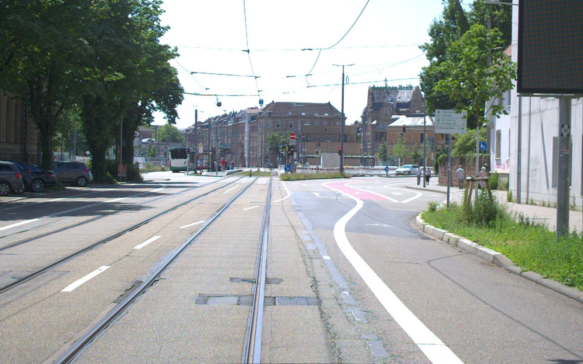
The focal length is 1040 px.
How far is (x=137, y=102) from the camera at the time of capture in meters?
79.9

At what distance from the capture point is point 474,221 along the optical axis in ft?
81.1

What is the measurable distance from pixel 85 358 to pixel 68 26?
29.6m

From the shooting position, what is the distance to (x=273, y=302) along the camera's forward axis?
11916 mm

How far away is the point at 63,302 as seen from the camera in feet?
37.4

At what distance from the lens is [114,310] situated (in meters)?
10.9

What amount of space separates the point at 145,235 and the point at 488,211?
8.48 metres

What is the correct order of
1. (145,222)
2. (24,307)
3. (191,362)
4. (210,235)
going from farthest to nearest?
(145,222), (210,235), (24,307), (191,362)

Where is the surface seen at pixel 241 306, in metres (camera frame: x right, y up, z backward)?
(-0.52, -1.39, -11.38)

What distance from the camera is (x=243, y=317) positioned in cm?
1064

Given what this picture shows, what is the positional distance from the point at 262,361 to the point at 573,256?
343 inches

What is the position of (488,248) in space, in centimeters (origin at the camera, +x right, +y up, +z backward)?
(367, -130, -1923)

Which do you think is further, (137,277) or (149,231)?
(149,231)

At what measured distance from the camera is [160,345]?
8.82 m

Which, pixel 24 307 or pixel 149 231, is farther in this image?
pixel 149 231

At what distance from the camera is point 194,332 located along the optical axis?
9559 millimetres

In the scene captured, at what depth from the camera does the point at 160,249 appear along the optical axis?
18.2 m

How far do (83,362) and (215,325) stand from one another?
6.69 ft

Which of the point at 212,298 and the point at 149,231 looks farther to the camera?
the point at 149,231

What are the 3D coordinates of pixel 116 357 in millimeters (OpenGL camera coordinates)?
(-1380, -1416, -8280)

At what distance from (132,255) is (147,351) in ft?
27.6

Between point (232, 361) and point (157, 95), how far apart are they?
63800 mm

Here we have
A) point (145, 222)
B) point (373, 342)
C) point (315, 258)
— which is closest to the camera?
point (373, 342)
